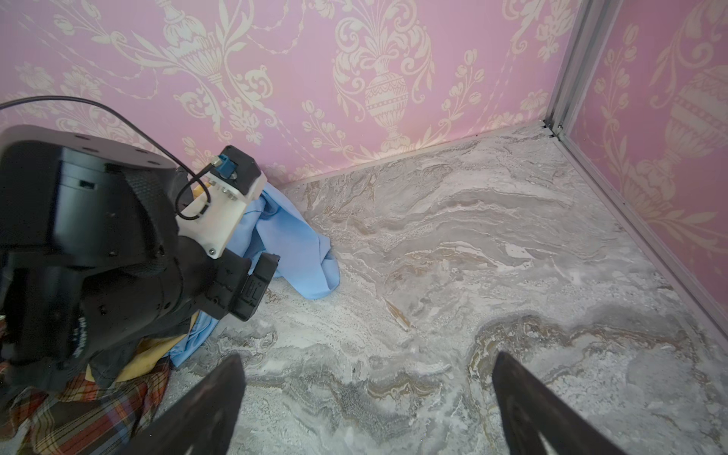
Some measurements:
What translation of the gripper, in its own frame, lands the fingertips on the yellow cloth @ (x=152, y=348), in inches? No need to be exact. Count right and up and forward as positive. [-12, -9, 8]
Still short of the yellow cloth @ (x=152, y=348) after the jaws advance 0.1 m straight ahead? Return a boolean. True
